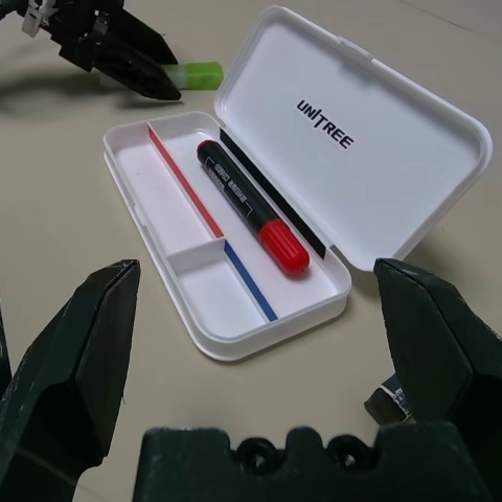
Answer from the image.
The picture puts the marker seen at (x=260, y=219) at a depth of 24 cm.
